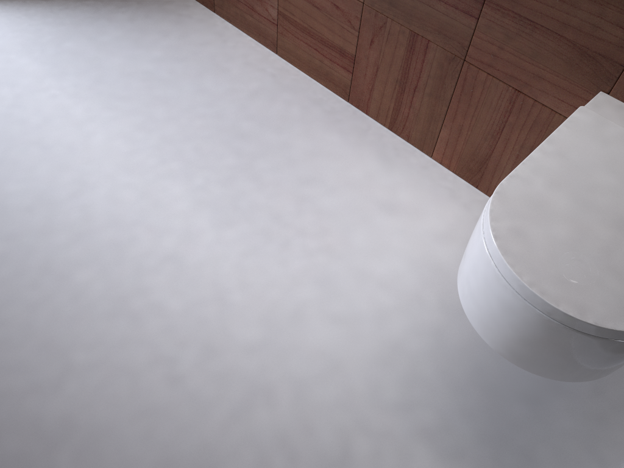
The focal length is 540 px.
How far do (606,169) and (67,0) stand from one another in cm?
179

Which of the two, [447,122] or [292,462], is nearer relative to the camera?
[292,462]

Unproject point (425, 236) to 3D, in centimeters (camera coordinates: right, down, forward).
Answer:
(28, 1, 134)

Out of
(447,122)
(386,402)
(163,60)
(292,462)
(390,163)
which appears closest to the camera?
(292,462)

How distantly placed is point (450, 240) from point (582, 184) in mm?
490

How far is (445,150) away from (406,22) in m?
0.35

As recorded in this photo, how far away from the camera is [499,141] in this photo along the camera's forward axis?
1316 mm

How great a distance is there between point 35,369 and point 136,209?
1.43ft

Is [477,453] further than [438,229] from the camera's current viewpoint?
No

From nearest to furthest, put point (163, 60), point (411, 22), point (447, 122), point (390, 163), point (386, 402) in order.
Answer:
point (386, 402)
point (411, 22)
point (447, 122)
point (390, 163)
point (163, 60)

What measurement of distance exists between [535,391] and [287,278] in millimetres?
574

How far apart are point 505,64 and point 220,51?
0.94m

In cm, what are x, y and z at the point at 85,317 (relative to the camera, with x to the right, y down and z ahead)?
(-48, 18, 114)

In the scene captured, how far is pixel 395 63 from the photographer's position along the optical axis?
1418 mm

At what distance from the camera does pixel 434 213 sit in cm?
139

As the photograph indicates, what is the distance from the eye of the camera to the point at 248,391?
3.51 ft

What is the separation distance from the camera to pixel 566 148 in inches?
36.1

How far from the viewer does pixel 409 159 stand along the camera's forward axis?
59.2 inches

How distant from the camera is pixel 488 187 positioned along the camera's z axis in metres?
1.42

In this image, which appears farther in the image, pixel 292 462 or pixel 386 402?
pixel 386 402

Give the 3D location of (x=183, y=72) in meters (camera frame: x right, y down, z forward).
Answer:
(-0.40, -0.50, 1.67)

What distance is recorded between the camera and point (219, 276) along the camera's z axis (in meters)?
1.23

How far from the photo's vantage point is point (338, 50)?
5.07 feet
